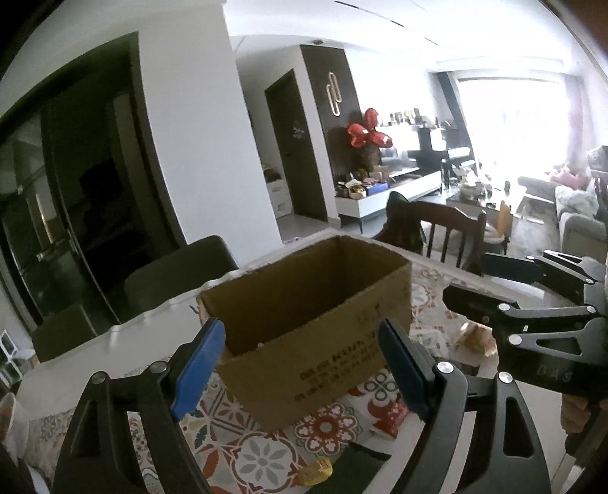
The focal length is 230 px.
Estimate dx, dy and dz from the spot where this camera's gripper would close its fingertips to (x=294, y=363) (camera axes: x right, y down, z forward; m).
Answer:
(-0.006, 0.061, 0.069)

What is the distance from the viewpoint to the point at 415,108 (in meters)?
2.923

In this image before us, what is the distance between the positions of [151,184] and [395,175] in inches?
115.90

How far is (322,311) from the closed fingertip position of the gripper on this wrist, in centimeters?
26.3

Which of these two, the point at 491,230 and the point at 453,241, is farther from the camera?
the point at 453,241

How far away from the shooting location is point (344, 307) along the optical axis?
205mm

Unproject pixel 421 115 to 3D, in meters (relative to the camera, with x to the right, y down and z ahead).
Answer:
(2.030, -2.403, 2.999)

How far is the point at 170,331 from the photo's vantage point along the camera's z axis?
1.553 ft

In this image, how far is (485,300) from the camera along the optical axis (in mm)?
99

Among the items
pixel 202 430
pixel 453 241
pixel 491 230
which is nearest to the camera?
pixel 202 430

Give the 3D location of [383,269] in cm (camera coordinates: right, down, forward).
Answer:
(10.9, 1.4, 29.6)

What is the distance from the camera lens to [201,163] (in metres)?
1.198

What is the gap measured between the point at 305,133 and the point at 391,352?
3066mm

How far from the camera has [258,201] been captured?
4.786ft

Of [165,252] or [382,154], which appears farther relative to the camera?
[382,154]

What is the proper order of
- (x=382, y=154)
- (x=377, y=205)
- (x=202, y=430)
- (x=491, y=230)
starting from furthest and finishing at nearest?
(x=382, y=154)
(x=377, y=205)
(x=491, y=230)
(x=202, y=430)

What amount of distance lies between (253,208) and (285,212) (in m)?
2.365

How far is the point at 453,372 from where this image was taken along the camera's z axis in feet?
0.216

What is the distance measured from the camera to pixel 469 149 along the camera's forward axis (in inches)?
127.37

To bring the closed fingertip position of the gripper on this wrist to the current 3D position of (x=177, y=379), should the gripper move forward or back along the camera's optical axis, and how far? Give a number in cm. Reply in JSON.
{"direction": "back", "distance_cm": 6.1}

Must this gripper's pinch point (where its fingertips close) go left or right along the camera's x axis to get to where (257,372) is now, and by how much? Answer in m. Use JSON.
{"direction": "left", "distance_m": 0.038}

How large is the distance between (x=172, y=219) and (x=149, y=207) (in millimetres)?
236

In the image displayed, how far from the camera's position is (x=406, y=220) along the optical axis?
28.72 inches

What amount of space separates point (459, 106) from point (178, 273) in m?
5.040

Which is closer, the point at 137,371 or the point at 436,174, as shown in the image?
the point at 137,371

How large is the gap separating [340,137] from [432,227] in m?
2.244

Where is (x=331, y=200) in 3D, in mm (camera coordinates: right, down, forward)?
(375, -720, 2812)
